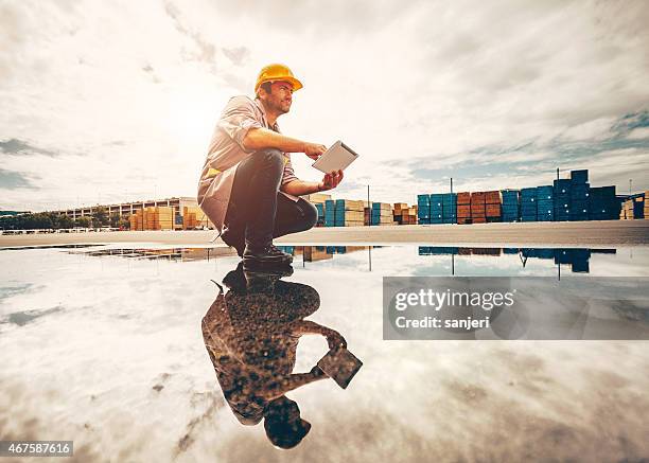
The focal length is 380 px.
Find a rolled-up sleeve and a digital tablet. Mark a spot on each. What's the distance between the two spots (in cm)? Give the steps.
Rolled-up sleeve: pixel (239, 120), depth ≈ 207.0 cm
Digital tablet: pixel (335, 158), depth ≈ 200.5 cm
Difference across the image ≈ 57.1 cm
Depth difference = 207.0 − 200.5 = 6.5 cm
Total distance = √(difference across the image² + depth difference²) = √(57.1² + 6.5²) = 57.5 cm
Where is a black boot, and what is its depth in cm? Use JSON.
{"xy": [265, 256], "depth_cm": 225.1}
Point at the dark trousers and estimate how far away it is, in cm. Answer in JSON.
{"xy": [264, 202], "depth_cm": 218.4}
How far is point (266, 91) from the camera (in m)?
2.332
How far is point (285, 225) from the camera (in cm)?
264.4
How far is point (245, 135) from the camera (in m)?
2.010
